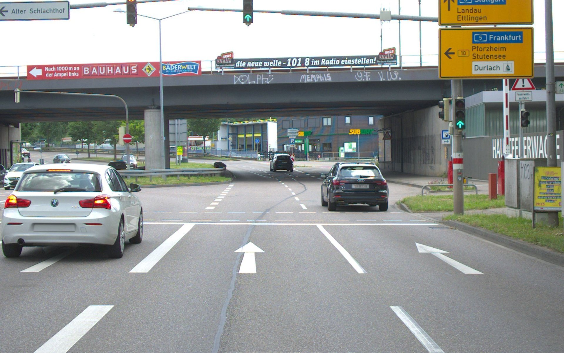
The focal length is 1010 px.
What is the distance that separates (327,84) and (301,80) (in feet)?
8.88

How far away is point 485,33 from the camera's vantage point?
26.5 meters

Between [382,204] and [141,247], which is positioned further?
[382,204]

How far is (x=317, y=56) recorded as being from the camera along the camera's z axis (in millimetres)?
66486

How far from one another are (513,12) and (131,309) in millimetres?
18811

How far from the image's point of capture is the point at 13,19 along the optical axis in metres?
26.6

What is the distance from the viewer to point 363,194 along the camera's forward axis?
2841 centimetres

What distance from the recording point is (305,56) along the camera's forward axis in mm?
66609

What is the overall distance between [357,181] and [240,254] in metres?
13.0

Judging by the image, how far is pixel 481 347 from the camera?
27.3 feet

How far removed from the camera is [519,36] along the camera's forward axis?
86.8 ft

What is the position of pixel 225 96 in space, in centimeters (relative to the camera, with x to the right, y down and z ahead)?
(-375, -524, 6935)

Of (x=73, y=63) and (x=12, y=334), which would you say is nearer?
(x=12, y=334)

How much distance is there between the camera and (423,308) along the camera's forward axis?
10.4 meters

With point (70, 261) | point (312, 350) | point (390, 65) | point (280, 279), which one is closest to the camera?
point (312, 350)

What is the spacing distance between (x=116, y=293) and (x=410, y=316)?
3.38 metres

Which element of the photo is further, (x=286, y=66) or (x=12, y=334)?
(x=286, y=66)

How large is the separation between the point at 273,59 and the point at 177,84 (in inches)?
262

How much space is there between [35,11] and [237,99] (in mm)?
42962

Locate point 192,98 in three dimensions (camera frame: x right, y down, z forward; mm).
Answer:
(-6055, -5088, 69608)

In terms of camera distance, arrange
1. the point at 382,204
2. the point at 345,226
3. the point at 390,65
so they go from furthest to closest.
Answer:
1. the point at 390,65
2. the point at 382,204
3. the point at 345,226

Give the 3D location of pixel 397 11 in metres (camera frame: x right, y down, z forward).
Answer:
(3.12, -4.25, 26.70)

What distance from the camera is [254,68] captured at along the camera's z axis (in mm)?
68107
